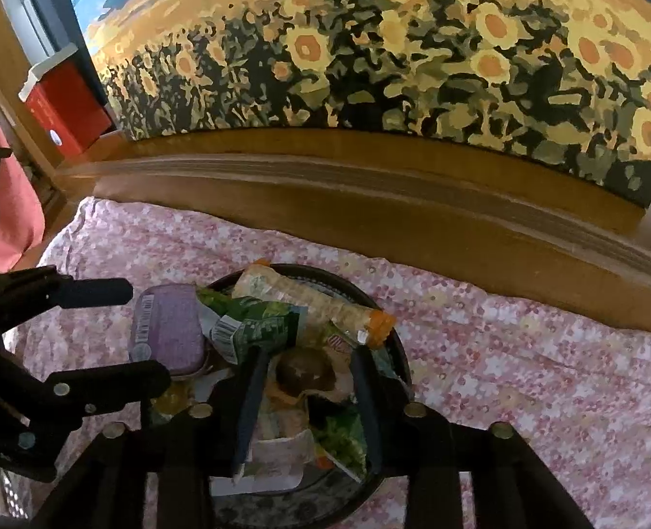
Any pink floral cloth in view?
yes
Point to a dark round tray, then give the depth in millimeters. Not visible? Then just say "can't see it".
(269, 516), 118 millimeters
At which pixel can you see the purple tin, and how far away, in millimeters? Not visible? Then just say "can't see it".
(169, 330), 145 millimeters
